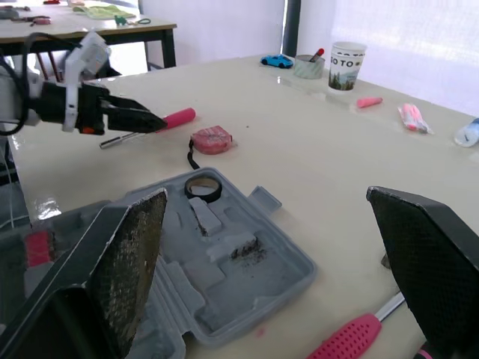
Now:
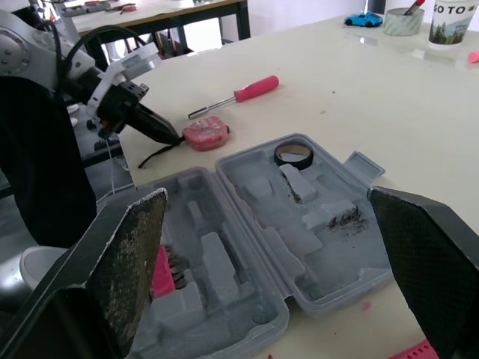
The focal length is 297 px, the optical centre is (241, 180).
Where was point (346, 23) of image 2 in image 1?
[262, 62]
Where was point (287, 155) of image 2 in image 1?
[197, 189]
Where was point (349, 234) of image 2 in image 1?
[250, 264]
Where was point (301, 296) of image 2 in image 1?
[199, 330]
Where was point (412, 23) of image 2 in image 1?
[316, 69]
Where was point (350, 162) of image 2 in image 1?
[253, 196]
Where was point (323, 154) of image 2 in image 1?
[230, 188]
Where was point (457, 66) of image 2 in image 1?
[351, 109]
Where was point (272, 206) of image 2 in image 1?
[178, 240]
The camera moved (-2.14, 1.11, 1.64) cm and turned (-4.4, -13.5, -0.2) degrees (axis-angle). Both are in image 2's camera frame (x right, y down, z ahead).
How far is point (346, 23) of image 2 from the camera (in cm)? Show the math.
Match in image 1: (262, 62)
Lens distortion: small
Corrected for the turn = (262, 62) rotated by (4.4, 13.5, 0.2) degrees = (338, 28)
Parallax in x = 338 - 346 = -8 px, too small to triangulate
Depth by eye ~ 81.2 cm
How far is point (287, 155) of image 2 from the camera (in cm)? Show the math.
Match in image 1: (197, 189)
Lens distortion: small
Corrected for the turn = (197, 189) rotated by (4.4, 13.5, 0.2) degrees = (267, 166)
Parallax in x = 267 - 287 = -20 px
Pixels from centre = 267 - 241 = 26 px
Depth = (focal length * move right - pixels from centre * move ahead) / parallax = (297 * (-2.14) - 26 * 1.64) / (-20) = (-635.58 - 42.64) / (-20) = -678.22 / (-20) = 33.9 cm
